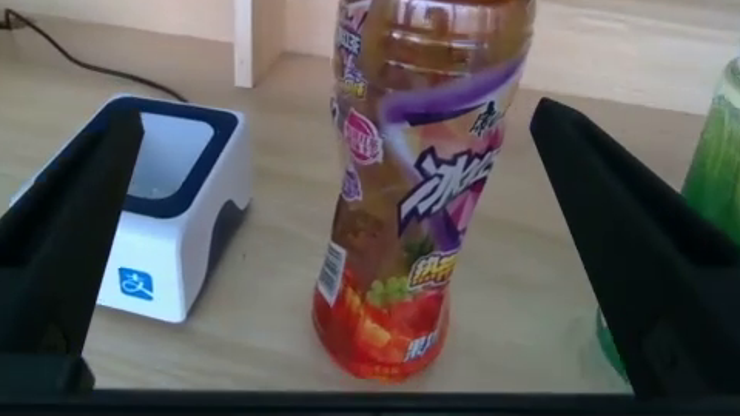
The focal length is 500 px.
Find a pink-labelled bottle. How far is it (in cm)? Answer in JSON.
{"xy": [437, 5], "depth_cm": 14.4}
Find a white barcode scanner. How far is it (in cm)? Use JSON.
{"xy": [187, 202], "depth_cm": 25.5}
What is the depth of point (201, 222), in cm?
26.1
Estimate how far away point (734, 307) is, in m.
0.069
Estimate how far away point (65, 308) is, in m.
0.081
